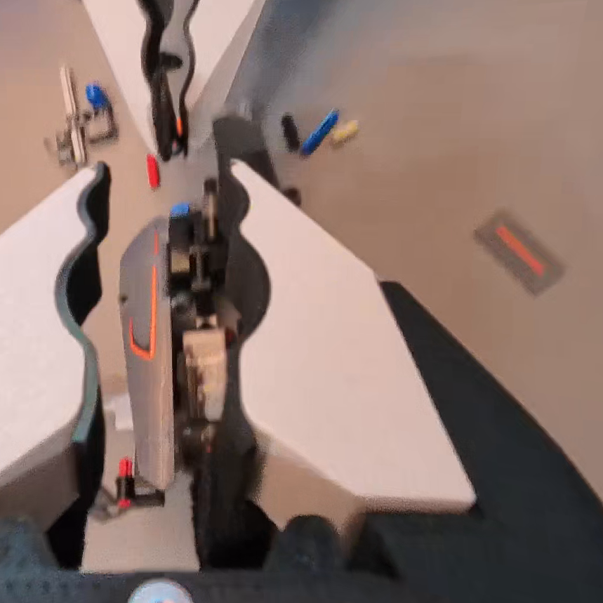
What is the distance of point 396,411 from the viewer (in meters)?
0.08

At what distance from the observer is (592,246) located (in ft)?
0.85

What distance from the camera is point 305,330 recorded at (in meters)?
0.09

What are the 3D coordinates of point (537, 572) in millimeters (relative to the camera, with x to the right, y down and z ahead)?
(21, 26, 67)

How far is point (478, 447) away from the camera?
0.08 metres

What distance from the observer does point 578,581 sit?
6.8 cm

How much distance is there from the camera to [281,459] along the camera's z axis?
7.1cm

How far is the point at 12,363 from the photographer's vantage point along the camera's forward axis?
73 mm

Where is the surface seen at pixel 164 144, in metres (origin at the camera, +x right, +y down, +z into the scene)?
(-0.050, -0.058, 0.195)

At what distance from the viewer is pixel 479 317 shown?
0.823 feet

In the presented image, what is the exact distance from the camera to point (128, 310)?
0.20 meters
